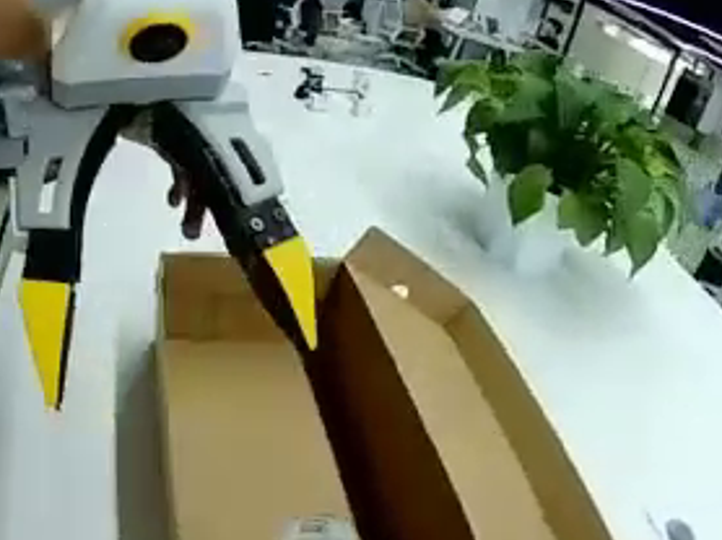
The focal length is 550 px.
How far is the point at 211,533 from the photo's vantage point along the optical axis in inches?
12.16

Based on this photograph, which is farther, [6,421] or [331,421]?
[331,421]

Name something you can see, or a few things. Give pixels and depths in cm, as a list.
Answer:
- brown cardboard shoe box (263, 432): 39.3 cm
- potted plant (575, 146): 61.9 cm

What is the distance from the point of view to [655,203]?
65.8 cm

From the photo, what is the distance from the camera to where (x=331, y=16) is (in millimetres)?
5858

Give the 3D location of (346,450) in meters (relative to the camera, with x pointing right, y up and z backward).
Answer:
(-0.010, -0.134, -0.393)

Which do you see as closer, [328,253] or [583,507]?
[583,507]

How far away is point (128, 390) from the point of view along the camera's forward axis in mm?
394

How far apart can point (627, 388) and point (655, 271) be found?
18.39 inches

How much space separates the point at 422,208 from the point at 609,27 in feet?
20.32

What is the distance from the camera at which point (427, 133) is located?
4.009ft

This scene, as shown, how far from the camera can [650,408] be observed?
56.7 centimetres

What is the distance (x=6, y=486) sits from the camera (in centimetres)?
28.9

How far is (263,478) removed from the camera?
1.170 ft

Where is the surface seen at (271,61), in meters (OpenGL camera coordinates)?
(-0.253, 0.640, -1.555)

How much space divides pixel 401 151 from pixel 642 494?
775 millimetres

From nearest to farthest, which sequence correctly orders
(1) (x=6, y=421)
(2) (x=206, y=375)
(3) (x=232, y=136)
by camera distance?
(3) (x=232, y=136)
(1) (x=6, y=421)
(2) (x=206, y=375)

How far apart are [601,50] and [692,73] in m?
1.11
